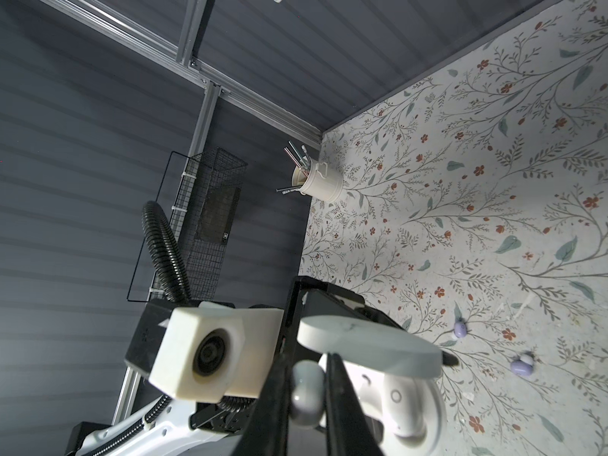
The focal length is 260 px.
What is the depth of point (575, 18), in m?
0.367
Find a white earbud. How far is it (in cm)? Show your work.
Location: (402, 420)
Edges: (382, 406), (421, 405)
Size in pixels = √((421 − 382)² + (406 − 405)²) = 39 px
Actual size ≈ 1.5 cm
Depth = focal length × actual size / size in pixels = 260 × 1.5 / 39 = 10.0 cm
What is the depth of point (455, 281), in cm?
41.4
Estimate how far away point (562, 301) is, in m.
0.309
